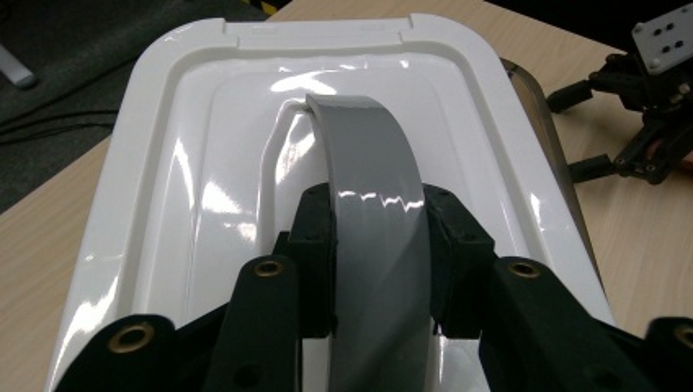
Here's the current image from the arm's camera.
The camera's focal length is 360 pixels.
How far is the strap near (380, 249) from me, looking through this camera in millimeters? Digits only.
85

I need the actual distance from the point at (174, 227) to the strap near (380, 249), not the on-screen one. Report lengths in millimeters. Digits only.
97

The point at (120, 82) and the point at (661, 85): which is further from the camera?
point at (120, 82)

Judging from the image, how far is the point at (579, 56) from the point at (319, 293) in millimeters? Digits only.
509

